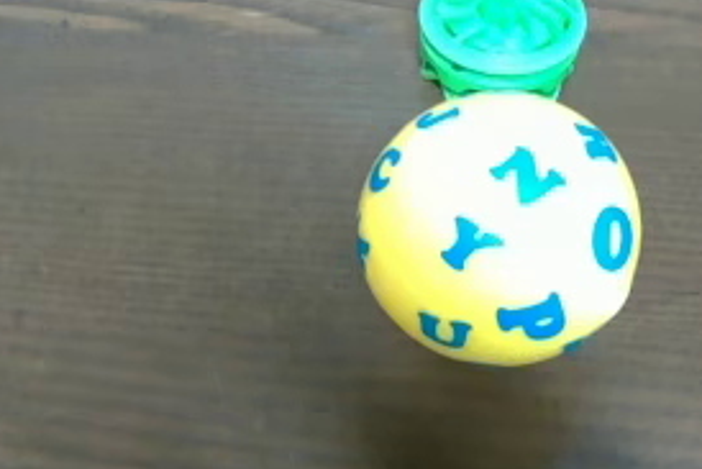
width of the ball (cm): 6.1
the small round green plastic toy or the ball farther away: small round green plastic toy
